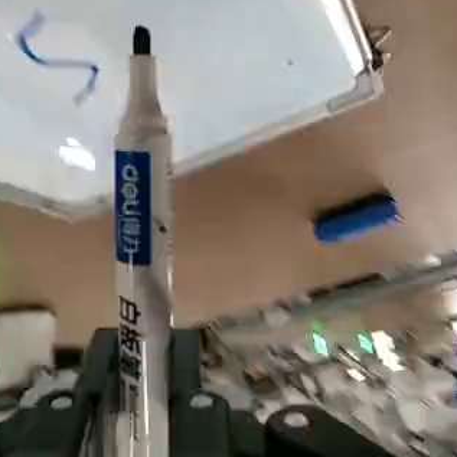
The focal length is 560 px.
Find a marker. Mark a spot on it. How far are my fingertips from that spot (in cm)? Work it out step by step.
Where the fingertips would meet: at (148, 358), depth ~ 15.6 cm
Marker: at (142, 140), depth ~ 13.1 cm
Ahead = object depth - fingertip depth = 13.1 - 15.6 = -2.5 cm
Right of the fingertips ~ 0.0 cm
Down from the fingertips ~ -5.9 cm
Total distance = sqrt(ahead**2 + right**2 + down**2) = sqrt((-2.5)**2 + 0.0**2 + (-5.9)**2) = 6.4 cm
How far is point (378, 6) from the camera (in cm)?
34.7
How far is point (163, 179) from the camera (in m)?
0.133
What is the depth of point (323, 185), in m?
0.619
